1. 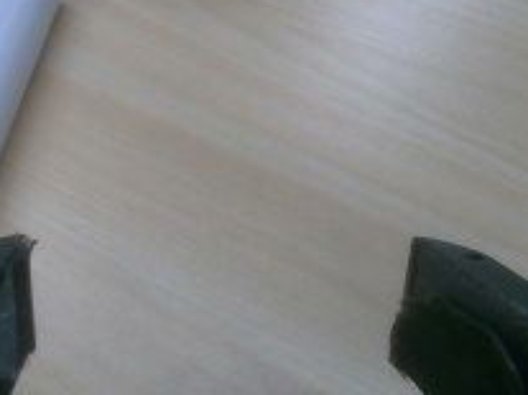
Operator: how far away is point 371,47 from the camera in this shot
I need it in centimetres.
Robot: Around 20.9 centimeters
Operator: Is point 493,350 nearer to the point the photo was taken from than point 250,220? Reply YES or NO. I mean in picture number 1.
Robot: YES
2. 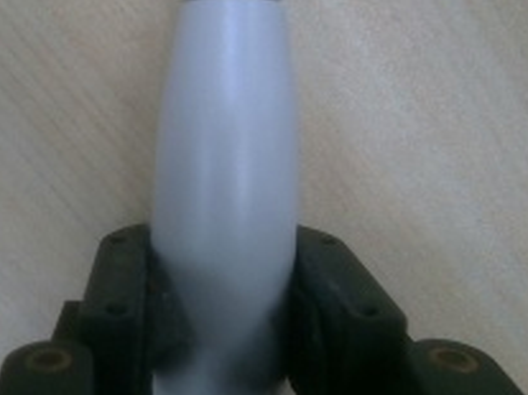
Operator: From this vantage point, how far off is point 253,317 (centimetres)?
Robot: Around 8.4 centimeters
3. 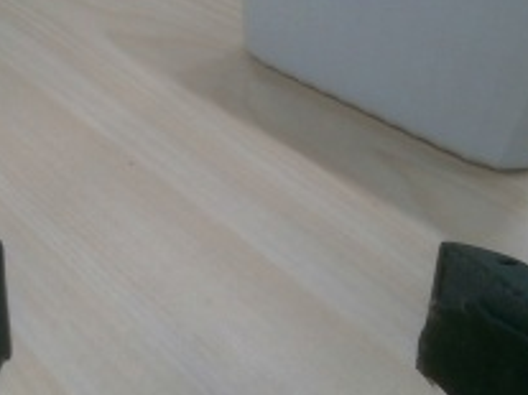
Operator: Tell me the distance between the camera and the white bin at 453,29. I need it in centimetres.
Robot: Around 19.4 centimeters
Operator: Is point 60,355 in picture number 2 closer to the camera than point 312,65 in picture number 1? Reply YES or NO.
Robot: YES
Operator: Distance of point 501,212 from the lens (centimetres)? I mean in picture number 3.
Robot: Around 21.3 centimeters
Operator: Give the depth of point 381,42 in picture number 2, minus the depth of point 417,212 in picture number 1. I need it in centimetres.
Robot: -6.1 centimeters
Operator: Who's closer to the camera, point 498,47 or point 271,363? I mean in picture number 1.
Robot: Point 271,363
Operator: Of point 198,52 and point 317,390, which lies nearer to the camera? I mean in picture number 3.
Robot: Point 317,390
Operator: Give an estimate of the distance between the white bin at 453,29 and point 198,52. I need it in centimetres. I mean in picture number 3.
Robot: Around 12.5 centimeters
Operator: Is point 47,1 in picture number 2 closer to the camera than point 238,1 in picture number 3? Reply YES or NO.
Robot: YES
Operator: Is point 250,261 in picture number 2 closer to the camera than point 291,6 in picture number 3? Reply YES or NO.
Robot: YES
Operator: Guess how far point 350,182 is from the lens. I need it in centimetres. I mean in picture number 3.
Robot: Around 22.1 centimeters
